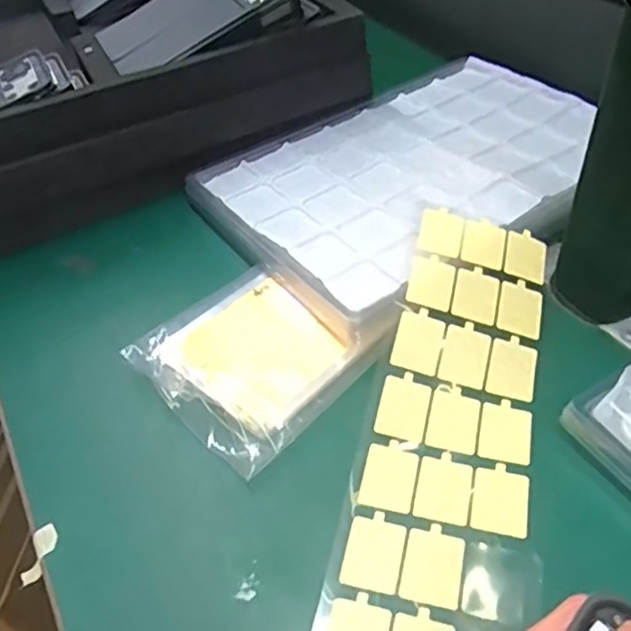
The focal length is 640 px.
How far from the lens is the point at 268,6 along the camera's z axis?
1.610 feet

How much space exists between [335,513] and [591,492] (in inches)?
5.14

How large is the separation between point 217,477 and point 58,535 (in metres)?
0.087

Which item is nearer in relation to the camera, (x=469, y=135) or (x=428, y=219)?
(x=428, y=219)

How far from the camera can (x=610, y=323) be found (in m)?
0.401

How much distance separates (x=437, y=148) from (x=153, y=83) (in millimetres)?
227

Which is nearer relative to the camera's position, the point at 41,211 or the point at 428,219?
the point at 428,219

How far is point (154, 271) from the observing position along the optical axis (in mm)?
478

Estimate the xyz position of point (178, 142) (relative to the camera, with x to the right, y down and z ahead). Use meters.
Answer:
(-0.108, -0.137, 0.504)

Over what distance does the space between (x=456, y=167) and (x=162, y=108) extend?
22.9cm

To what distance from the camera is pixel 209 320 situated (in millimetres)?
417

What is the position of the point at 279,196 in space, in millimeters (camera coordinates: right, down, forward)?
(-28, -91, 486)

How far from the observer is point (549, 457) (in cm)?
34.2

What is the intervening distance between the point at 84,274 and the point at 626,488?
38.3 cm

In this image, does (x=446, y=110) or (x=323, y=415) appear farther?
(x=446, y=110)

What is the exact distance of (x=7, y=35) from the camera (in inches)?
24.20

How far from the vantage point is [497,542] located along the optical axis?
12.35 inches

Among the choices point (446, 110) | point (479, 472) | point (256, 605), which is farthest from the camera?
point (446, 110)

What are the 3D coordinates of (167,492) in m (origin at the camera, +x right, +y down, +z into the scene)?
(-0.081, 0.096, 0.347)

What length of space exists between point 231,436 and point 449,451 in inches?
4.80

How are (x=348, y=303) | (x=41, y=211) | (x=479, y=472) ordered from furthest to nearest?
(x=41, y=211), (x=348, y=303), (x=479, y=472)

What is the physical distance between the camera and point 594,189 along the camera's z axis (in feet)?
1.178

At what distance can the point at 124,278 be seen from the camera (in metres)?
0.476
